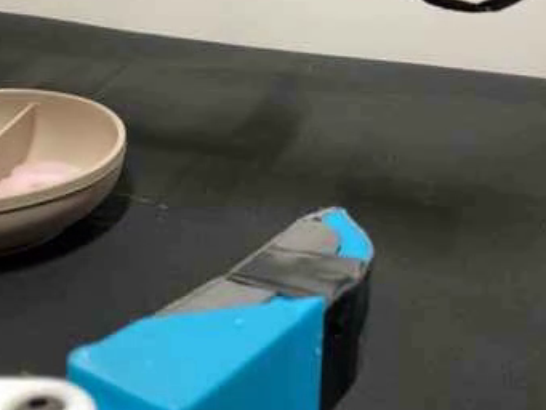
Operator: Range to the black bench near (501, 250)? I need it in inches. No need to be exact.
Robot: The depth is 18 in.
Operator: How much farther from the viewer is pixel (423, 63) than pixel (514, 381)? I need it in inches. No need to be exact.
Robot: Pixel (423, 63) is farther by 14 in.
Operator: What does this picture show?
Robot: A blue gripper finger wrapped in grey and black tape reaches over a black surface, with a beige divided bowl holding something pink at the left.
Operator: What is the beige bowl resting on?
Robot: A black surface
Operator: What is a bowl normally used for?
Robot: Holding food
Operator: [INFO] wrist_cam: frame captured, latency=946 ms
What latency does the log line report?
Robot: The log line reports a latency of 946 ms.
